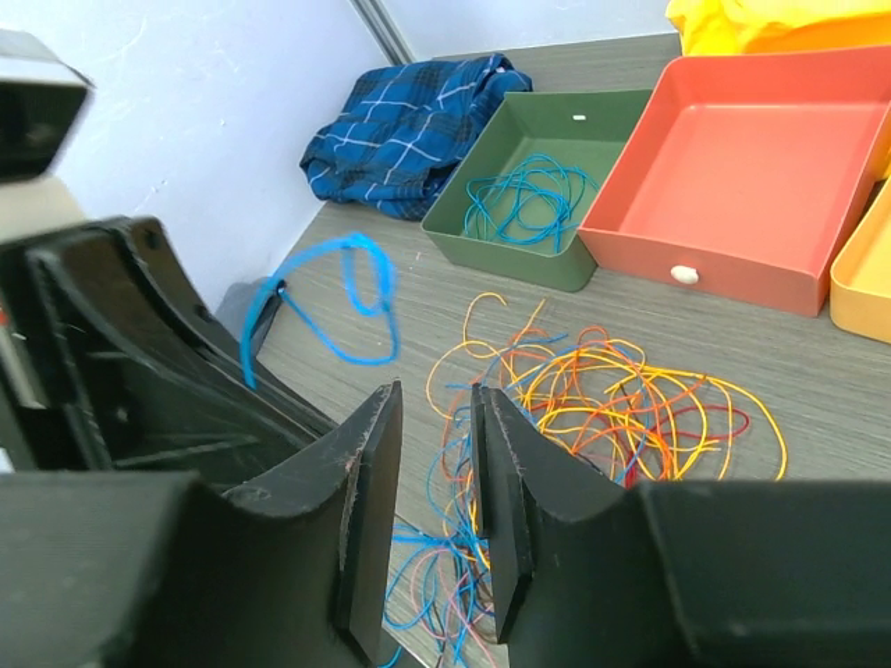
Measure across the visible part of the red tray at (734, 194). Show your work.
Physical size ≈ 20.7 cm
Opposite edges: (709, 291), (767, 54)
Size in pixels = sqrt((767 - 709)^2 + (291 - 54)^2) = 244 px
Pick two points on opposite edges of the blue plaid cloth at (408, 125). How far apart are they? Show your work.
Physical size ≈ 25.4 cm
Opposite edges: (346, 200), (463, 61)
Size in pixels = sqrt((463 - 346)^2 + (200 - 61)^2) = 182 px
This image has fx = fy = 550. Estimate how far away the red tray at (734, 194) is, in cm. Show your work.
Depth = focal length * physical size / size in pixels = 550 * 20.7 / 244 = 46.7 cm
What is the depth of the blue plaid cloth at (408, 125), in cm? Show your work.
Depth = focal length * physical size / size in pixels = 550 * 25.4 / 182 = 76.8 cm
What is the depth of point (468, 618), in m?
0.404
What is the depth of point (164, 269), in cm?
19.2
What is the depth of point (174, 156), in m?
0.718
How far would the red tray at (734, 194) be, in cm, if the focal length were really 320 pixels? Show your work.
Depth = focal length * physical size / size in pixels = 320 * 20.7 / 244 = 27.1 cm
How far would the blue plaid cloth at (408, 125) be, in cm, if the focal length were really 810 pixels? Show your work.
Depth = focal length * physical size / size in pixels = 810 * 25.4 / 182 = 113.0 cm
